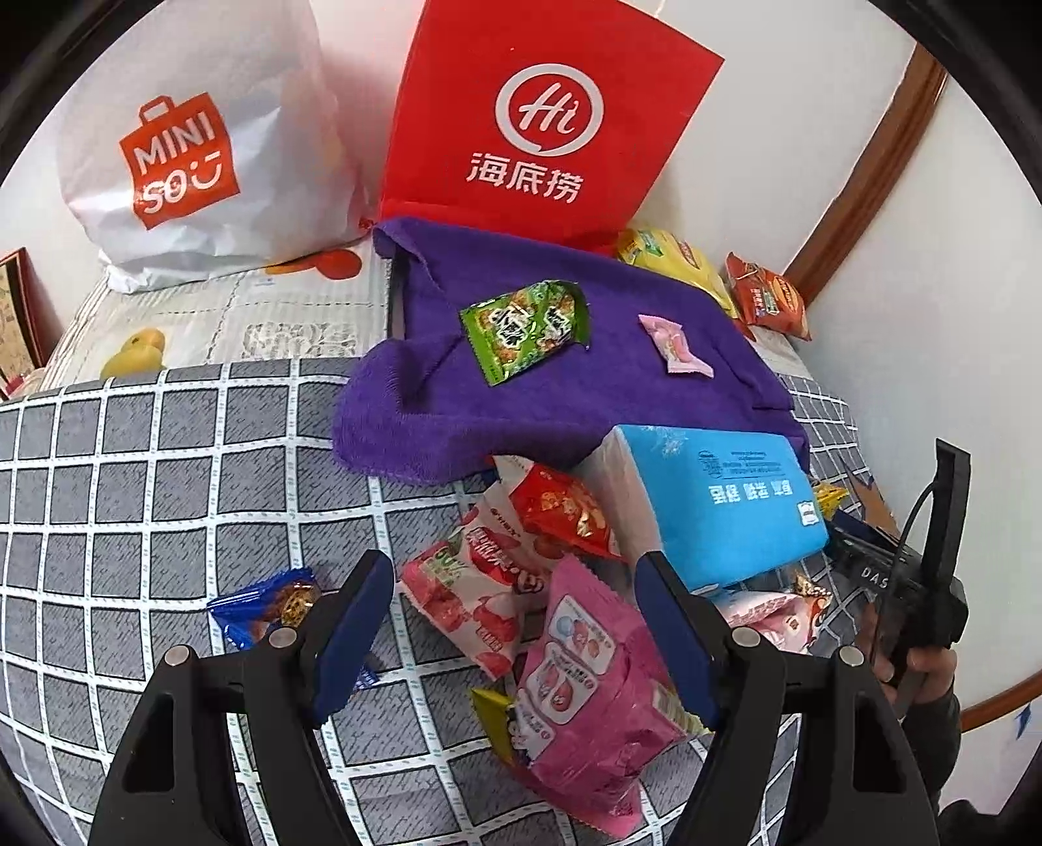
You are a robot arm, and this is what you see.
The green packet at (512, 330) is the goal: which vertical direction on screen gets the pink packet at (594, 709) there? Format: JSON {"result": "up"}
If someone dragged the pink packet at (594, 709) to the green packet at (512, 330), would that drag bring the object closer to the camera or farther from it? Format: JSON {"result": "farther"}
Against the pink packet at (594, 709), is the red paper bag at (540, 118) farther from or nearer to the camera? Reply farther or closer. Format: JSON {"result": "farther"}
